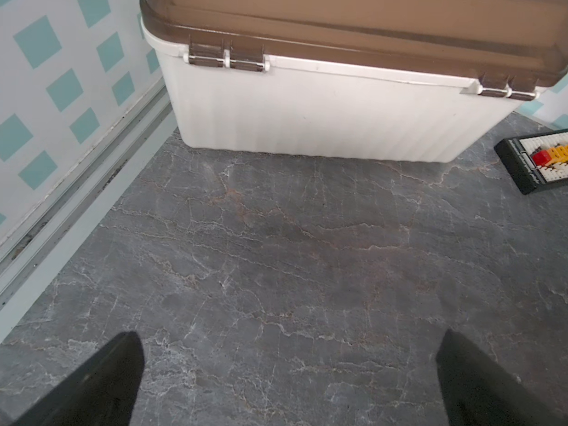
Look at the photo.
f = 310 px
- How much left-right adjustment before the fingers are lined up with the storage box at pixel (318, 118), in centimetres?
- Right 2.8 cm
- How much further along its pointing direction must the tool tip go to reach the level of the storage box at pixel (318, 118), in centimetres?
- Around 20.2 cm
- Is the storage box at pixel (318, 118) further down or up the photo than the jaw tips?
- Up
